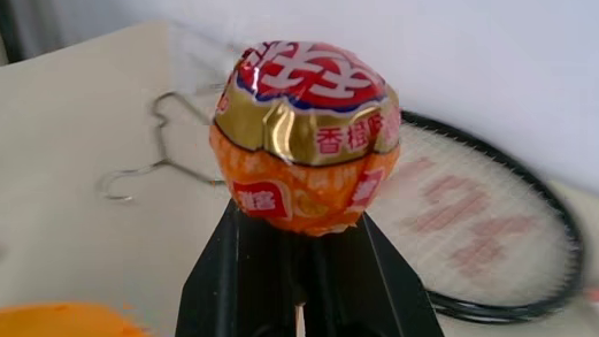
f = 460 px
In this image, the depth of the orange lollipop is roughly 61 mm.
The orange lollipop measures 28 mm across.
